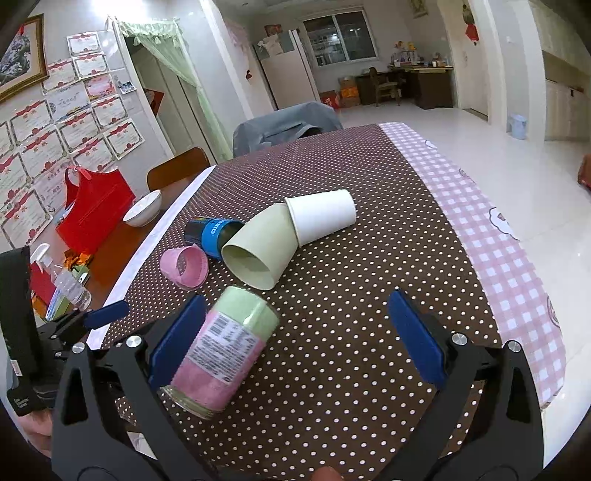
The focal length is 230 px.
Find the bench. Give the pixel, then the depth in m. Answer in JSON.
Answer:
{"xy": [369, 296], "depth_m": 0.235}

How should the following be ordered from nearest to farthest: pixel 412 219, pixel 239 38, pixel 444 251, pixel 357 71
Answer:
pixel 444 251
pixel 412 219
pixel 239 38
pixel 357 71

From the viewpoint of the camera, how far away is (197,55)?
5.718 ft

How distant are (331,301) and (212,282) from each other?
7.37 inches

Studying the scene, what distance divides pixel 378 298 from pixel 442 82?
4088mm

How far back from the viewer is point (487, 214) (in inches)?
9.89

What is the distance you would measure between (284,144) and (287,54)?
3.386m

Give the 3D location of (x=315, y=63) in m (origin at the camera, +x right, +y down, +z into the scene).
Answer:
(0.393, -3.542, 3.902)

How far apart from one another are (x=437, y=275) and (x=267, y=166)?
519 millimetres

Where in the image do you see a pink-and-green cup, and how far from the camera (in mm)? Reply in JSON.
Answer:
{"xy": [222, 352], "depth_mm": 163}

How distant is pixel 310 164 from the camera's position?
0.546 meters

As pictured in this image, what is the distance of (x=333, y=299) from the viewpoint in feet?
0.814

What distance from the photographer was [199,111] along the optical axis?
2.090 m

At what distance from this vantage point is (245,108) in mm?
2171

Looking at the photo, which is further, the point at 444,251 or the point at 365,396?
the point at 444,251

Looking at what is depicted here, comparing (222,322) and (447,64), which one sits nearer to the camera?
(222,322)

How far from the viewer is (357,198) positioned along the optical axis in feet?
1.246

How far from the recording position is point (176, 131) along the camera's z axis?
2123 millimetres

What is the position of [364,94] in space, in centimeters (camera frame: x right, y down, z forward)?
(136.3, -270.6, 386.3)
